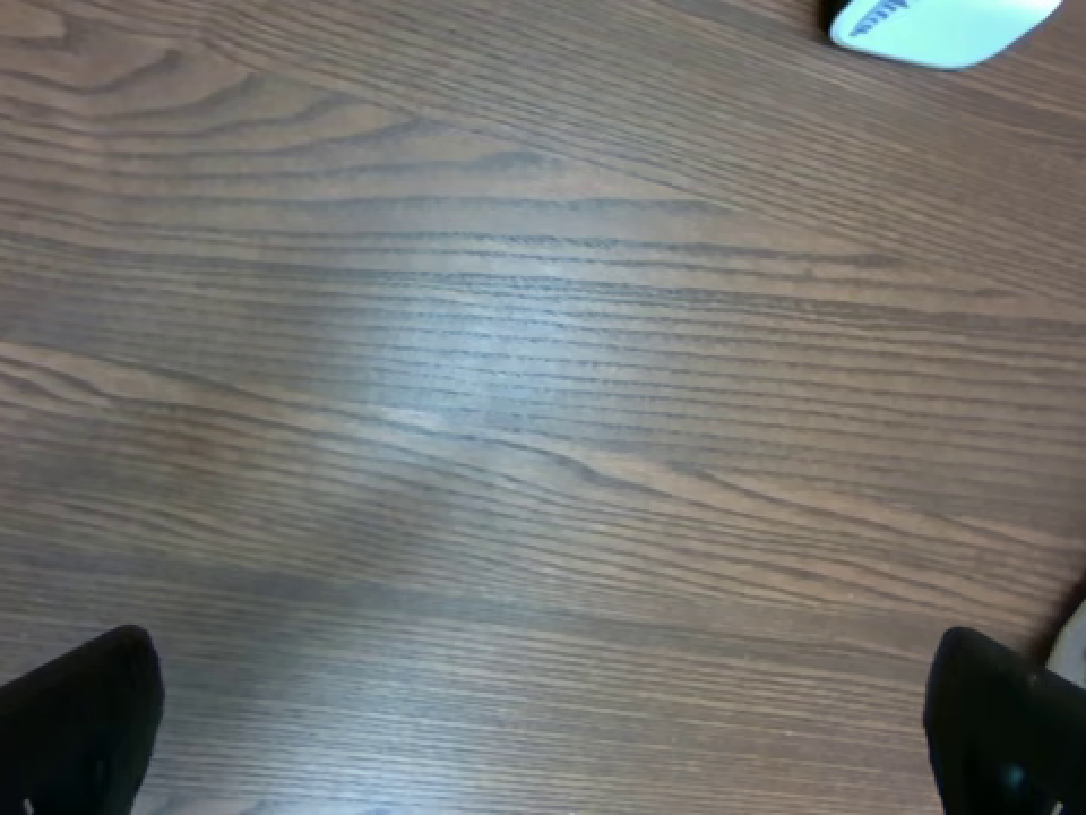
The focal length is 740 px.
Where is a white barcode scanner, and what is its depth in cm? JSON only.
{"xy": [946, 35], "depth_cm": 32.9}
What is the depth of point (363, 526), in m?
0.300
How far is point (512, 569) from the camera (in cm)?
31.6
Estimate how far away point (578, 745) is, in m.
0.324
